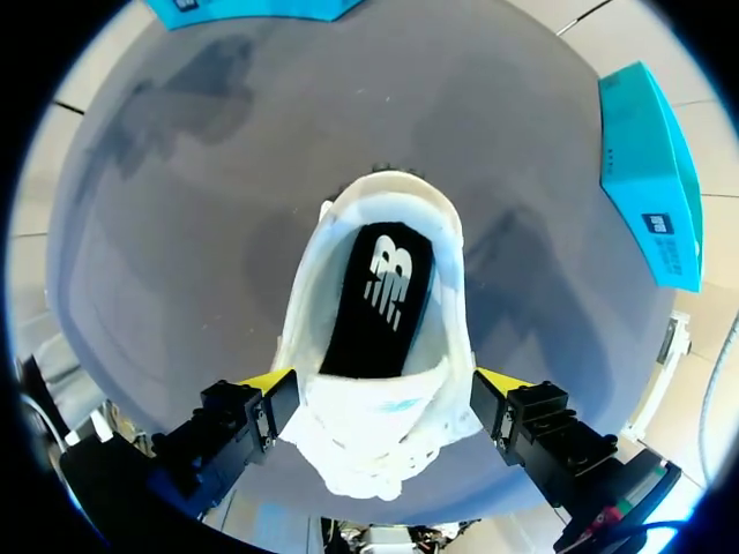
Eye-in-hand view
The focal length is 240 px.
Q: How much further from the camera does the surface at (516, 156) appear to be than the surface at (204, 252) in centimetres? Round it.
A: 3 centimeters
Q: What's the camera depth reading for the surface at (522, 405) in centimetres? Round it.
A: 6 centimeters
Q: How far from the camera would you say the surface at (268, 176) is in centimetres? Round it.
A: 17 centimeters
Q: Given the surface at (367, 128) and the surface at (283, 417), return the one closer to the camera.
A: the surface at (283, 417)
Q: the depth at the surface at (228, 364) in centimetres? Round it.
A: 19 centimeters
